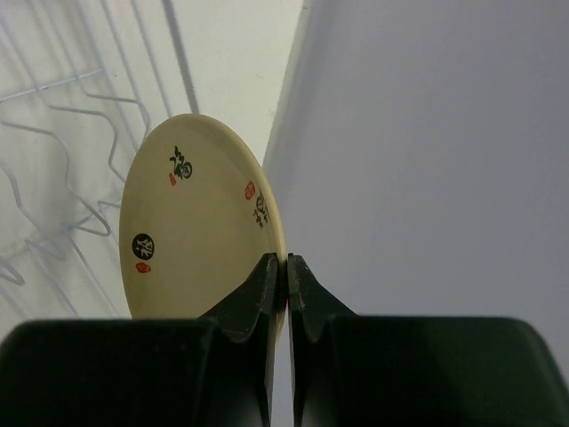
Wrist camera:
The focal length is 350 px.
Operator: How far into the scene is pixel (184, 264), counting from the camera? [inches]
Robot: Around 7in
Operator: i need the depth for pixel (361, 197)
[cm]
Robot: Around 43cm
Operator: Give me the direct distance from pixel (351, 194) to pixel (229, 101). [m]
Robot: Around 0.18m
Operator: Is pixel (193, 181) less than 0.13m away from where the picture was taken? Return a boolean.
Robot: False
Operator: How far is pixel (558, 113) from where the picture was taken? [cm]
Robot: Around 30cm
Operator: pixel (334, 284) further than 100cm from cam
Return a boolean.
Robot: False
